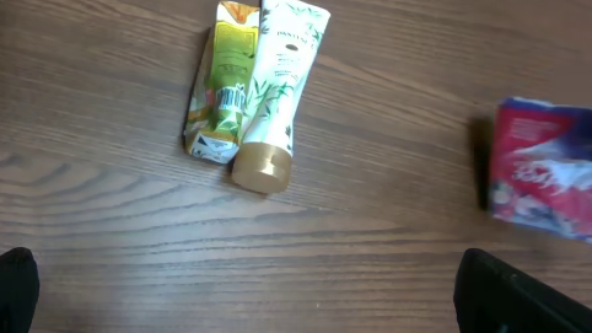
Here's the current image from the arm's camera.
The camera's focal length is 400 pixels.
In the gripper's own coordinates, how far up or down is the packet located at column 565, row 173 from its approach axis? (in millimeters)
Move 117 mm down.
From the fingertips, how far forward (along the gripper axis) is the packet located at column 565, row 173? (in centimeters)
Approximately 22.7 cm.
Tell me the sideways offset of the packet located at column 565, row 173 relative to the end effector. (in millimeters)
Estimate: 289 mm to the right.
